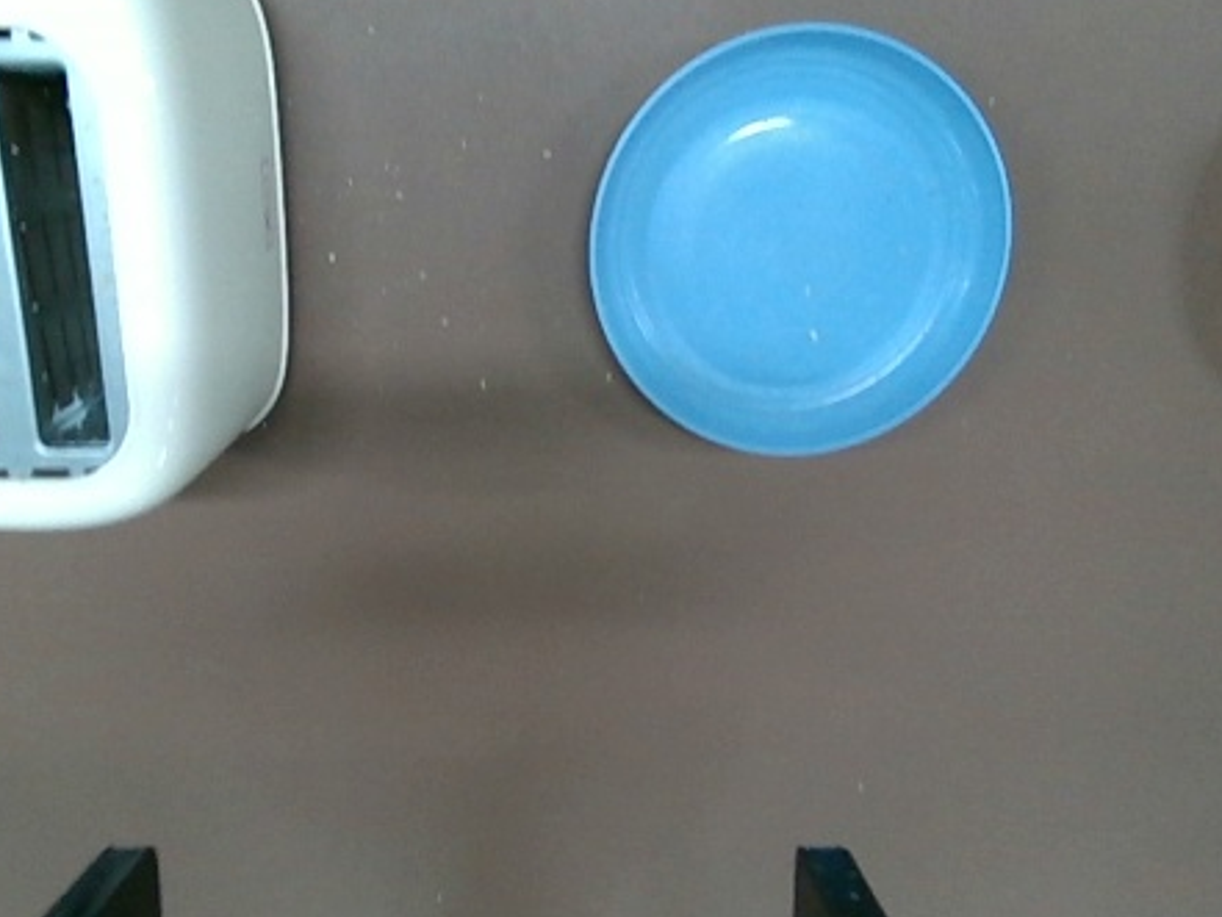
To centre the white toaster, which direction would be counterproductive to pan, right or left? right
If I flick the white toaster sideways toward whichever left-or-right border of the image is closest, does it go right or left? left
